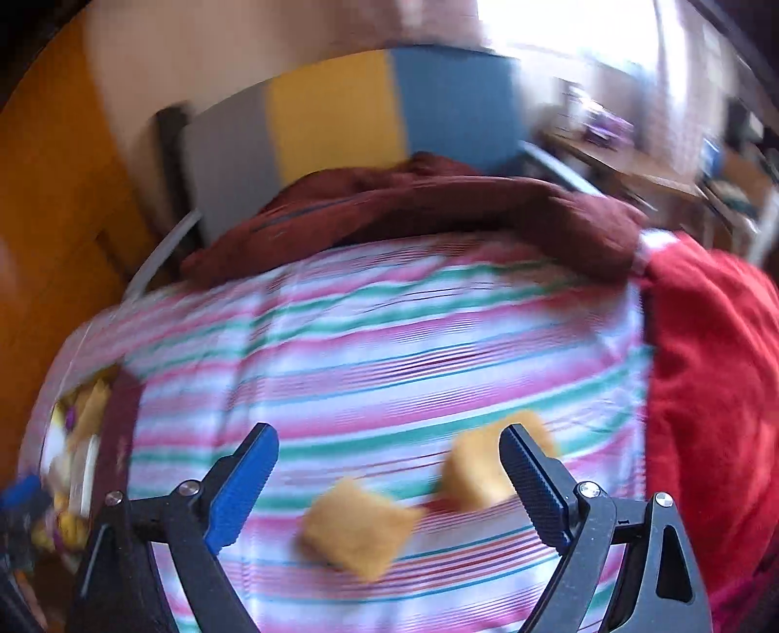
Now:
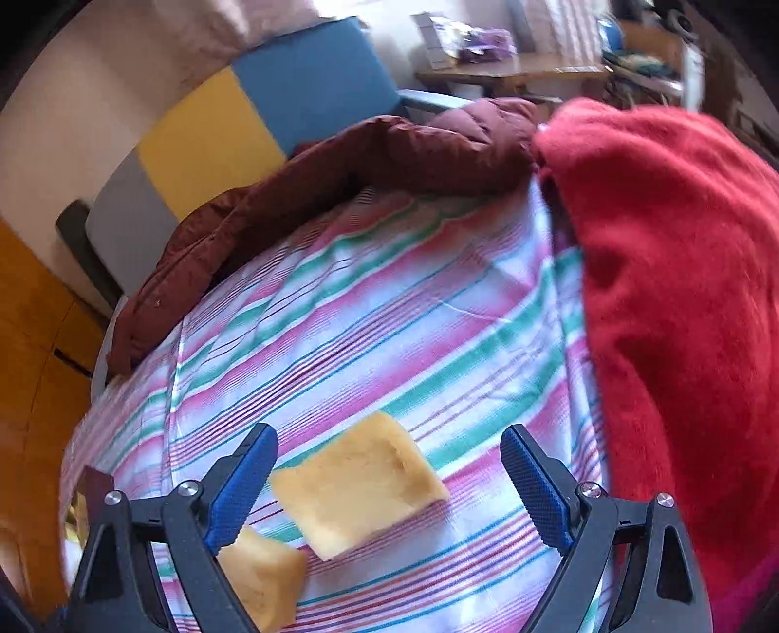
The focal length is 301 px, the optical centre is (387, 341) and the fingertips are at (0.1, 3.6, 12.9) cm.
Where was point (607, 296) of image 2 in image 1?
[665, 383]
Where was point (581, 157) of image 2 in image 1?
[676, 285]
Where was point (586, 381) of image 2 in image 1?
[640, 433]
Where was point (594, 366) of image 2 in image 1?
[646, 426]
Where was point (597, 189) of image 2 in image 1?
[679, 312]
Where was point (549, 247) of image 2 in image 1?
[638, 338]
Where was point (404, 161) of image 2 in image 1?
[552, 227]
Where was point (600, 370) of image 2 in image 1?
[649, 429]
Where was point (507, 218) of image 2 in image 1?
[608, 304]
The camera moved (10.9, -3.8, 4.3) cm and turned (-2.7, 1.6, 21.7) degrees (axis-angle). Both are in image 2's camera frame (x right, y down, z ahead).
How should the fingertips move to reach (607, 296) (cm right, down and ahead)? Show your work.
Same point in image 1: (665, 383)
Lens distortion: too large to triangulate
Depth ≈ 14.3 cm
Right of the camera ≈ 13.2 cm
Down from the camera ≈ -2.7 cm
From the fingertips = (right, down, depth) - fingertips = (13.2, -2.7, 14.3) - (0.1, 3.6, 12.9) = (13.1, -6.3, 1.4) cm
Is that point where the fingertips would close? no
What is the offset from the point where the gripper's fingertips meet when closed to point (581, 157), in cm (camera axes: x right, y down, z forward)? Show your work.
Same point in image 1: (676, 285)
Lens distortion: too large to triangulate
Depth ≈ 15.0 cm
Right of the camera ≈ 13.8 cm
Down from the camera ≈ -13.1 cm
From the fingertips = (right, down, depth) - fingertips = (13.8, -13.1, 15.0) - (0.1, 3.6, 12.9) = (13.7, -16.7, 2.1) cm
Is that point where the fingertips would close? no
